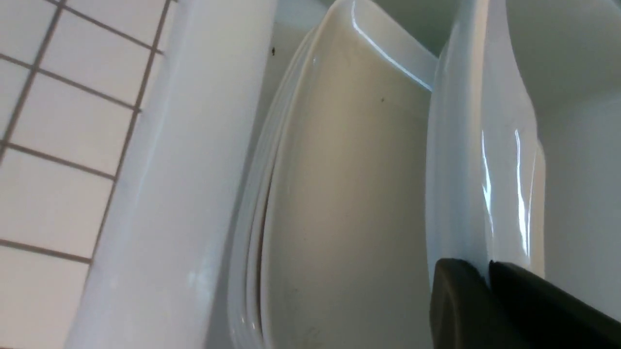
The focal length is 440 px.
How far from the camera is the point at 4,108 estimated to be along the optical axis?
0.639 ft

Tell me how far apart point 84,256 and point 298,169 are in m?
0.110

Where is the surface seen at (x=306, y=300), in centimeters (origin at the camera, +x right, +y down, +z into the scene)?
(-0.3, 6.1, 22.3)

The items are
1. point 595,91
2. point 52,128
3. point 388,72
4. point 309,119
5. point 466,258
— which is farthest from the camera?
point 595,91

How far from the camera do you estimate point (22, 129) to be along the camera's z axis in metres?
0.197

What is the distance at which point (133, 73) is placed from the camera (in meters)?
0.236

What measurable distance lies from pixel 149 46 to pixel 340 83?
0.368 feet

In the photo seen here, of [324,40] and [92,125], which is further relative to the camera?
[324,40]

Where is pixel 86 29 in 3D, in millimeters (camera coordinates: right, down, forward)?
(-116, -77, 226)

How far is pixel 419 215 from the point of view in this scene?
0.296 meters

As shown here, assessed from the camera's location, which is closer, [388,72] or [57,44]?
[57,44]

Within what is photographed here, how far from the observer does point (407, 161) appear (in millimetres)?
298

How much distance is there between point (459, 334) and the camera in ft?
0.265

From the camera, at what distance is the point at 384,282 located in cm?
26.3

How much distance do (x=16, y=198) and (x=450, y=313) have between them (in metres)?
0.186

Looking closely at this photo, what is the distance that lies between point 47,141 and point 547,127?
401 millimetres

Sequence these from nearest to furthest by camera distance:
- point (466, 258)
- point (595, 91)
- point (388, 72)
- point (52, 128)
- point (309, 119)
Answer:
point (466, 258) → point (52, 128) → point (309, 119) → point (388, 72) → point (595, 91)

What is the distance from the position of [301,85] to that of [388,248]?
113mm

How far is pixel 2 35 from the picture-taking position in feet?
0.658

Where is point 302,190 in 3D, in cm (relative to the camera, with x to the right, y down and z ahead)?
(-0.5, 0.6, 23.5)

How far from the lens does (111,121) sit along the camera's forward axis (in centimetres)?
22.3

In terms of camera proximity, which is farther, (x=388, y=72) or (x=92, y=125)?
(x=388, y=72)

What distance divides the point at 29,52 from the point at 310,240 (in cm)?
16.3
